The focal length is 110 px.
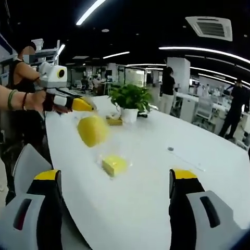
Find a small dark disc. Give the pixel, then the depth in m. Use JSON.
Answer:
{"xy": [170, 149], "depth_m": 0.622}

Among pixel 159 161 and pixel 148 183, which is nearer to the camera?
pixel 148 183

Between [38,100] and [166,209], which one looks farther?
[166,209]

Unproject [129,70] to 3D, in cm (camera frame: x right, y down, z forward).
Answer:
(29.6, -306.1, 566.1)

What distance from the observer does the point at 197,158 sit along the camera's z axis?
0.529 meters

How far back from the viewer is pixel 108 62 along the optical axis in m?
5.644

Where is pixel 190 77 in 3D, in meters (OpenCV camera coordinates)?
(3.840, -2.646, 5.061)

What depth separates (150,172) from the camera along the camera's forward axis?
45.6cm

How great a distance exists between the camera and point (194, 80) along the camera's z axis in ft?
16.216

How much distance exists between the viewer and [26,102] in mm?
227

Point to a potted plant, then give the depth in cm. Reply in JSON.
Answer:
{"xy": [130, 99], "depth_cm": 79.1}

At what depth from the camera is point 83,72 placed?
550.1cm

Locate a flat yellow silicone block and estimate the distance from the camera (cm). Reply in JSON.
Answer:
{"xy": [115, 165], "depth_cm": 43.6}

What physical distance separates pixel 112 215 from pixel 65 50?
229.39 inches

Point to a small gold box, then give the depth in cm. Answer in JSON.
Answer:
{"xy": [115, 121], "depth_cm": 86.2}

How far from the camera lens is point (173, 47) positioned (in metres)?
3.078

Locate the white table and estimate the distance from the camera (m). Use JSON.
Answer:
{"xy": [156, 208], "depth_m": 0.291}

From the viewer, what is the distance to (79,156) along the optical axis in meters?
0.521

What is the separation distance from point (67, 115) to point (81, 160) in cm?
70.6

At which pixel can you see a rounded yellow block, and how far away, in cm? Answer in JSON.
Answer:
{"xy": [93, 130], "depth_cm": 25.1}

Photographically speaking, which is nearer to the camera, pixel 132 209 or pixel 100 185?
pixel 132 209

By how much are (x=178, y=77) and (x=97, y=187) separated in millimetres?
5891

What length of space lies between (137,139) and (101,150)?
0.255m
